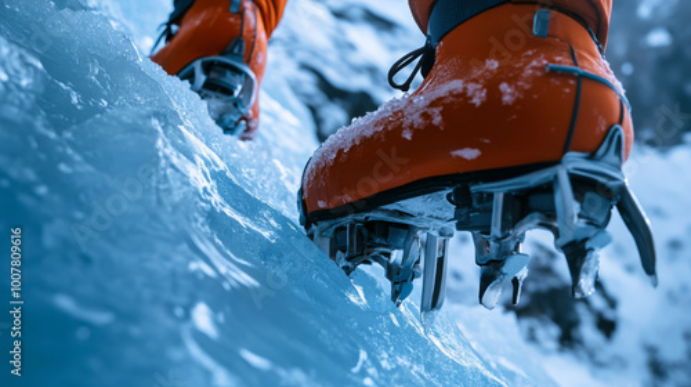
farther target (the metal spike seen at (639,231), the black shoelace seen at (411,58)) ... The black shoelace
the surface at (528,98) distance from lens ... 481 mm
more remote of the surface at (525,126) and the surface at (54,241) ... The surface at (525,126)
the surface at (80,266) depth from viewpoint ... 378 mm
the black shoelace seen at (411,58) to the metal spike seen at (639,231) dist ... 312 mm
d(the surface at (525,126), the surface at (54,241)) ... 296 mm
